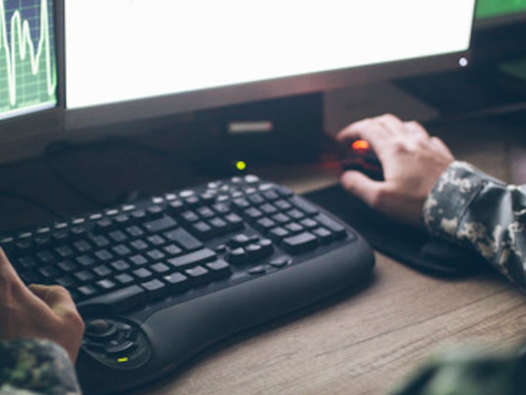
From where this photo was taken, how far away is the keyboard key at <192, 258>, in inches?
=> Depth: 51.0 inches.
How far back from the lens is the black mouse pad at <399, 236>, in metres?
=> Looks like 1.434 metres.
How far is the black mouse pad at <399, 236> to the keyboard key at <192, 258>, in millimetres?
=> Straight line: 253 millimetres.
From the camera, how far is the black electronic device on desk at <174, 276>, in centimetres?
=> I'd estimate 126.3 centimetres.
